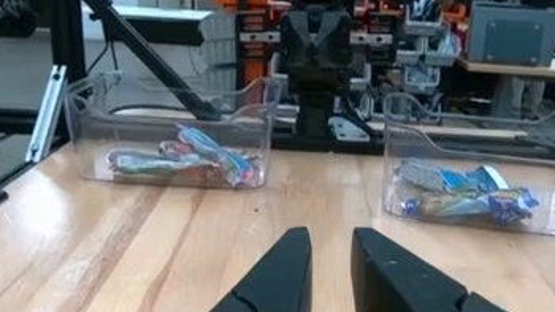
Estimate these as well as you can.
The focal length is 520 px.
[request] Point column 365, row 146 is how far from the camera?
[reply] 767 millimeters
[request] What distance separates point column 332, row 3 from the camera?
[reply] 584 millimeters
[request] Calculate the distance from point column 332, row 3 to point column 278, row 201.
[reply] 234 millimeters
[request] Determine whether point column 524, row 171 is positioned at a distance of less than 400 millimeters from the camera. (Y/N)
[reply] N
